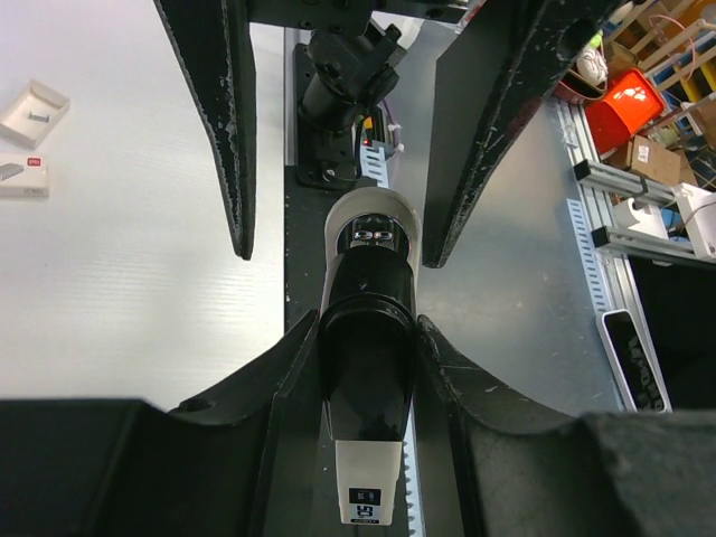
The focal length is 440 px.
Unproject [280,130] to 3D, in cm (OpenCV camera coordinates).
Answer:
(-9.4, -15.6, 48.9)

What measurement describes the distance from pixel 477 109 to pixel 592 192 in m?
0.739

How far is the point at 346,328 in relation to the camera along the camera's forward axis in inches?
4.50

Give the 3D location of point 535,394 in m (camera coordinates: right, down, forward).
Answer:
(0.209, 0.153, 0.531)

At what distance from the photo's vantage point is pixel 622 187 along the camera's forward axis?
2.531ft

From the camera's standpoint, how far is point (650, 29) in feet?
9.551

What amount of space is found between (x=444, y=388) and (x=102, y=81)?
463 millimetres

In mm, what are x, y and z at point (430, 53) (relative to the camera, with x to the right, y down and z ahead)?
(103, -335, 674)

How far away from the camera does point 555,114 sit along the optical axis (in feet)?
2.590

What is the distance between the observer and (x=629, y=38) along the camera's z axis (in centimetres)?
301.4

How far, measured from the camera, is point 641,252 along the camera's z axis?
741mm

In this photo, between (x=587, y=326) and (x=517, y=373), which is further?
(x=587, y=326)

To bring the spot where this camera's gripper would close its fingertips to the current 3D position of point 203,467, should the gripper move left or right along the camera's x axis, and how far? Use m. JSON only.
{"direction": "left", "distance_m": 0.020}

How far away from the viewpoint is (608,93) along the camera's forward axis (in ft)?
7.864

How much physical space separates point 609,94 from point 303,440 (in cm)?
285.0

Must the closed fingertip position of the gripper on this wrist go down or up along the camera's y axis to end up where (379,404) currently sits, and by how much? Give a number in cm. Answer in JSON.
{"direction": "down", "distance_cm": 2.2}

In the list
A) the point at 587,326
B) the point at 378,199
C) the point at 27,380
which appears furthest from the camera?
the point at 587,326

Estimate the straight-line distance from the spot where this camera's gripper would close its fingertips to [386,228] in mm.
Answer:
35

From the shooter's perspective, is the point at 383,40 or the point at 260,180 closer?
the point at 383,40

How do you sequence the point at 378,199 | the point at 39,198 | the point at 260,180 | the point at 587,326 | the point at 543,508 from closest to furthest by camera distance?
the point at 543,508
the point at 378,199
the point at 39,198
the point at 260,180
the point at 587,326

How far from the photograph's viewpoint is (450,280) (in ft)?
1.737

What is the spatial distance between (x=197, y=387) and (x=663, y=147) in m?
3.333

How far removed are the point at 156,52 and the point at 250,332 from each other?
1.012 feet

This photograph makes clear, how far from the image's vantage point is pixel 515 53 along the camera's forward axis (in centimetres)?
10.3

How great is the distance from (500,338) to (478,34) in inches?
18.20

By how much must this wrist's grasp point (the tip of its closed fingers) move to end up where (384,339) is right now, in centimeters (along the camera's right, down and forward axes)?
(0.4, -0.1, -3.4)
